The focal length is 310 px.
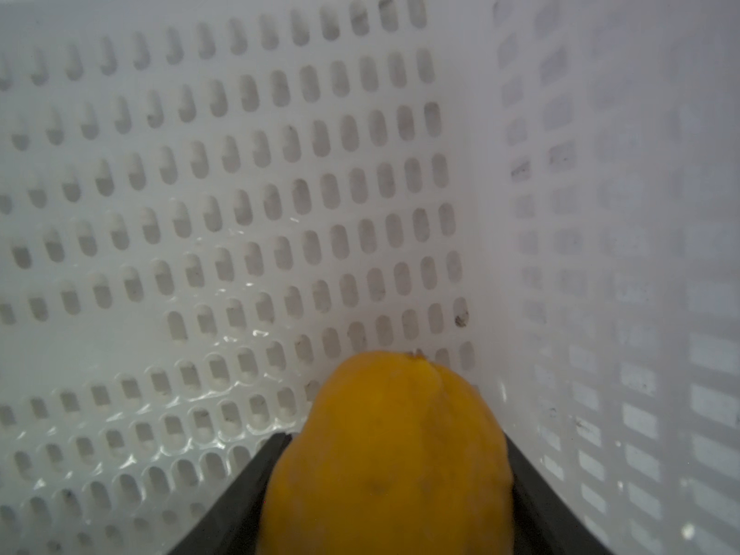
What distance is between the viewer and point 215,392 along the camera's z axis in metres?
0.111

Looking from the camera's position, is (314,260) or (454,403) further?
(314,260)

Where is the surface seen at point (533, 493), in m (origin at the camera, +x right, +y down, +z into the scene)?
(0.036, 0.044, 0.067)

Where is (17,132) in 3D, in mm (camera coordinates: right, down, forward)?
(-105, -41, 97)

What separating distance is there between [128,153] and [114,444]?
91 millimetres

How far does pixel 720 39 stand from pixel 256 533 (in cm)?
12.9

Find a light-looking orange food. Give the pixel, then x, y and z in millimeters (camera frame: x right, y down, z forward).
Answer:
[392,456], at (5, 34, 64)

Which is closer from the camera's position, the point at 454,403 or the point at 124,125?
the point at 454,403

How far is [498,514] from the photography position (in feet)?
0.214

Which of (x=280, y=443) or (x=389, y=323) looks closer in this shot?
(x=280, y=443)

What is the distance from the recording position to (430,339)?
0.373 feet

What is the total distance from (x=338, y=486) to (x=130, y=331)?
0.087 meters

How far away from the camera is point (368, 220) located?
0.108m

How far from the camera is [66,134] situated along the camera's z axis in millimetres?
98

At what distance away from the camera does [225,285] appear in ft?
0.351

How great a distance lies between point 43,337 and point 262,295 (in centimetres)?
6.9

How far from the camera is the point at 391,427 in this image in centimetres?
6.7

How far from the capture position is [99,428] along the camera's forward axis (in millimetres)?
110
